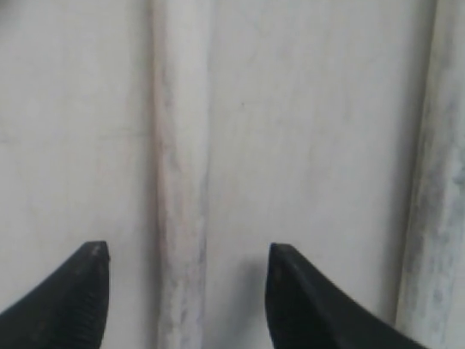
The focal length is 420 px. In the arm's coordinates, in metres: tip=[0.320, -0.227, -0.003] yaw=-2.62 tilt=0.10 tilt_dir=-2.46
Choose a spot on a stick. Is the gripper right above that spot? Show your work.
Stick: pixel (182, 13)
Going straight down, the gripper lands at: (192, 263)
Error right in the picture ≈ -0.003 m
Error up in the picture ≈ 0.070 m
Picture right, in the arm's axes = (cos(yaw), sin(yaw)) = (cos(-2.62), sin(-2.62)) = (-0.867, -0.498)
Picture up, in the arm's axes = (-sin(yaw), cos(yaw)) = (0.498, -0.867)
Move = error right × picture right + error up × picture up = -0.003 × (-0.867, -0.498) + 0.070 × (0.498, -0.867) = (0.037, -0.059) m
Goal = tip + move = (0.320, -0.227) + (0.037, -0.059) = (0.357, -0.286) m
Length of the move = √(0.037² + (-0.059)²) = 0.070 m
Lined up (within 0.02 m)? 0.070 ≥ 0.02, so no
